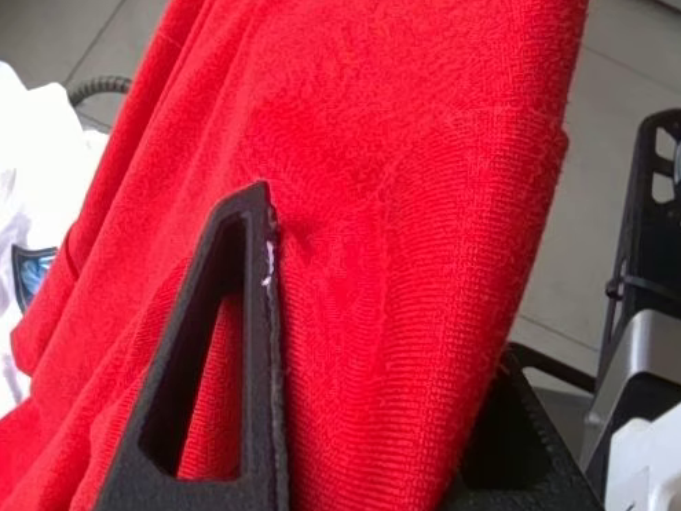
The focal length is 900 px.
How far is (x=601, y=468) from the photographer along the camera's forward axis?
1.968 ft

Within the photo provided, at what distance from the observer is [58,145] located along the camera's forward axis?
0.66 m

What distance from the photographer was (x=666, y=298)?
0.66 meters

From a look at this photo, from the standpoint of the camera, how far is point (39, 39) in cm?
119.4

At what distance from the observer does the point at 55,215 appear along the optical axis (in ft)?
2.13

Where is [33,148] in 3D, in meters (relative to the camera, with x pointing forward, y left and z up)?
(0.653, 0.233, 0.081)

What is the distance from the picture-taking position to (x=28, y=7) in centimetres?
121.8

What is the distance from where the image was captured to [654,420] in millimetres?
561

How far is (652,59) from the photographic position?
160.4 centimetres

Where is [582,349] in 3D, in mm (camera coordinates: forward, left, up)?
(1231, -314, -124)

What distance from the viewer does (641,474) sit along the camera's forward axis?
1.799 feet
